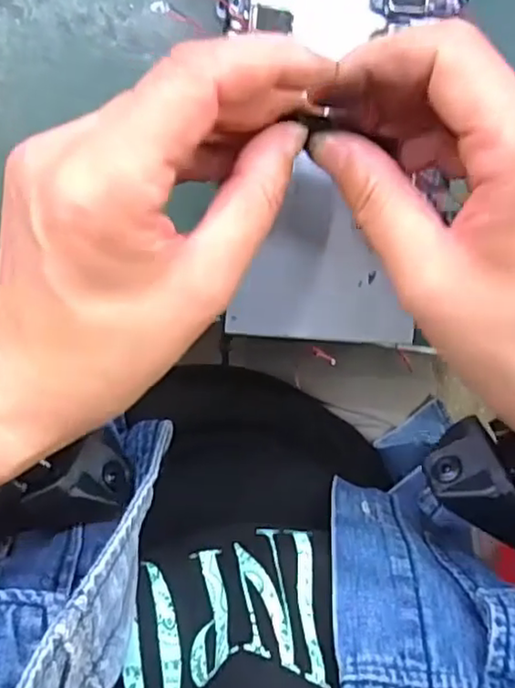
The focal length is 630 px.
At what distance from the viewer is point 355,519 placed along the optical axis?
27.0cm

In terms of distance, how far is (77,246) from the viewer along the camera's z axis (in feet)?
0.519

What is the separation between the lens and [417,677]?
0.202 metres

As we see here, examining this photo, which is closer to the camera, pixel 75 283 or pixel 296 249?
pixel 75 283

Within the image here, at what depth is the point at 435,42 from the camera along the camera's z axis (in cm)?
16.1

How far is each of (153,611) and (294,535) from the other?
5.8cm

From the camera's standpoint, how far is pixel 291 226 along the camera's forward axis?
255mm

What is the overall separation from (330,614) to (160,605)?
0.057 meters

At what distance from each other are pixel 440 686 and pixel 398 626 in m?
0.022

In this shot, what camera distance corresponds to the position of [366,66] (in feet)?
0.570

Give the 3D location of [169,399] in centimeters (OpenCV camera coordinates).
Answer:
(-5.6, 3.4, 40.9)

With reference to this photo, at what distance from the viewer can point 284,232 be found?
0.255 meters

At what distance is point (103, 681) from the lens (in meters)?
0.187

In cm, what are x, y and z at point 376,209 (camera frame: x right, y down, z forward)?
(3.7, -4.2, 19.3)

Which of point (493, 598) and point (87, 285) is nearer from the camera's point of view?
point (87, 285)

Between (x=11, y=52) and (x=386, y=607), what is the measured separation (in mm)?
289

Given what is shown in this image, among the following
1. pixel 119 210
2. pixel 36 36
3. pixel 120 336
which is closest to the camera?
pixel 119 210

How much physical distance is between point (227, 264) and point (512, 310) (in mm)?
82

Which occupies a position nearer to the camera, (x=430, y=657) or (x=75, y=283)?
(x=75, y=283)

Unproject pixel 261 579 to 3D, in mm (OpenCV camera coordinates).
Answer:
(1, 78, 220)

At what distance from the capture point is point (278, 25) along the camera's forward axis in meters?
0.239

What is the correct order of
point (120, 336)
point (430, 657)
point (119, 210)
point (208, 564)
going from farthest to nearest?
point (208, 564)
point (430, 657)
point (120, 336)
point (119, 210)

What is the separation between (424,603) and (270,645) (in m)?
0.058
